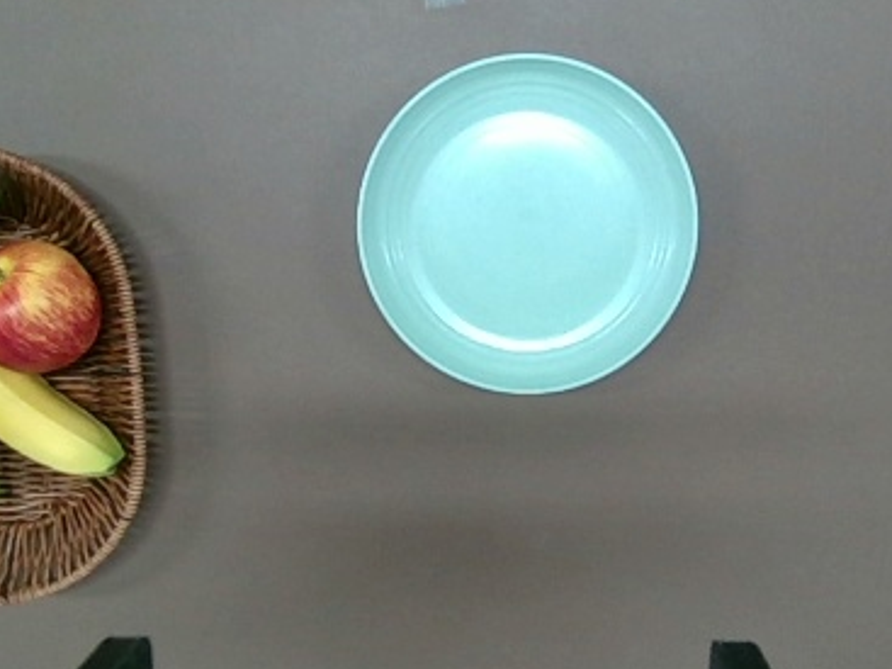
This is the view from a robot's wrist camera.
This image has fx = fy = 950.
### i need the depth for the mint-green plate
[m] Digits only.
0.568

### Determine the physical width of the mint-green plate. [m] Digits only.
0.199

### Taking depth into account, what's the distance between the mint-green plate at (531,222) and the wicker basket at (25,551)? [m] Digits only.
0.377

